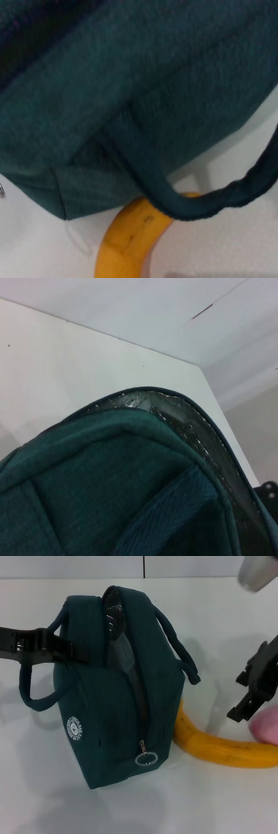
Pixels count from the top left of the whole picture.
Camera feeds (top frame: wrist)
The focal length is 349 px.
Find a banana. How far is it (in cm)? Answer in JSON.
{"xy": [128, 242], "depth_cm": 26.4}
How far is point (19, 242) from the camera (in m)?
0.314
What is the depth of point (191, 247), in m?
0.293
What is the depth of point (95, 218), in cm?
31.2
